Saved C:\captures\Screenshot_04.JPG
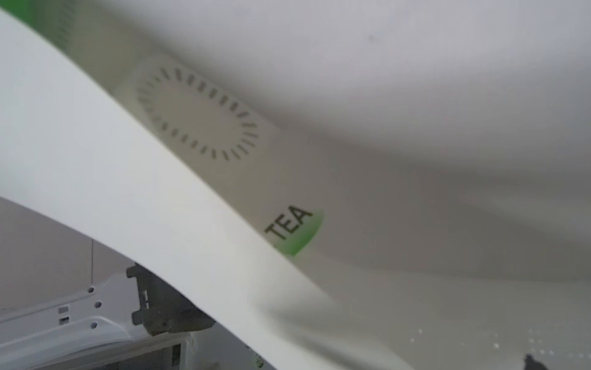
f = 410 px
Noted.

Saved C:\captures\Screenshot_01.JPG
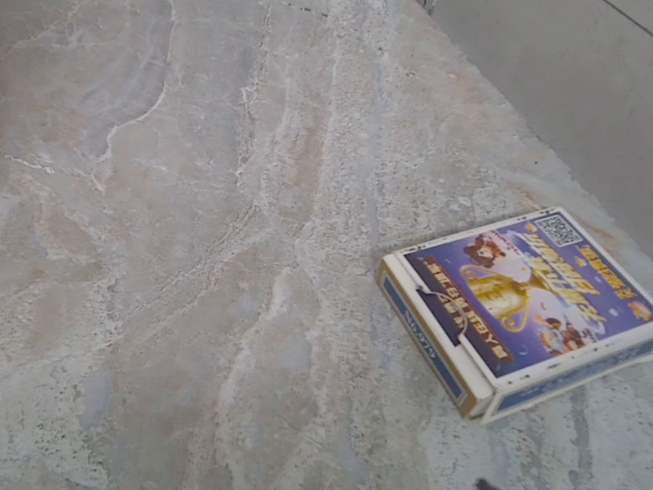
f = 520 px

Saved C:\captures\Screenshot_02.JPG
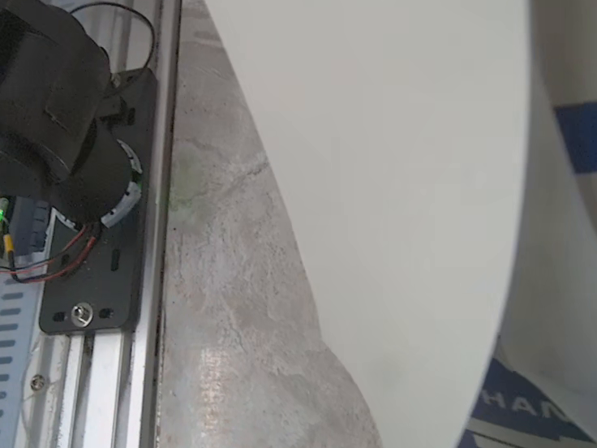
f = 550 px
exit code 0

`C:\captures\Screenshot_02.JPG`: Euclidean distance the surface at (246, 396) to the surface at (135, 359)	7.7 cm
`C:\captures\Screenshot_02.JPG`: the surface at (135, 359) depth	34.3 cm
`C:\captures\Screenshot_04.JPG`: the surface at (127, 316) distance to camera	47.6 cm
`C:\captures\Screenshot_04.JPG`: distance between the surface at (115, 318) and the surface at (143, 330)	3.0 cm
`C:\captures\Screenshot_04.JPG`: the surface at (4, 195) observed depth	12.4 cm
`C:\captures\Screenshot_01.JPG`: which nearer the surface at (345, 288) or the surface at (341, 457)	the surface at (341, 457)
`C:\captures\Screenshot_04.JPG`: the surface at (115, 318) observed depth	47.4 cm
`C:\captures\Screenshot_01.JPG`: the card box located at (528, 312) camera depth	22.1 cm
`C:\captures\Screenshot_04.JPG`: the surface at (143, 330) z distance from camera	48.3 cm
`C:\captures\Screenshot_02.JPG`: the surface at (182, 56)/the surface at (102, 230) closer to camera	the surface at (102, 230)
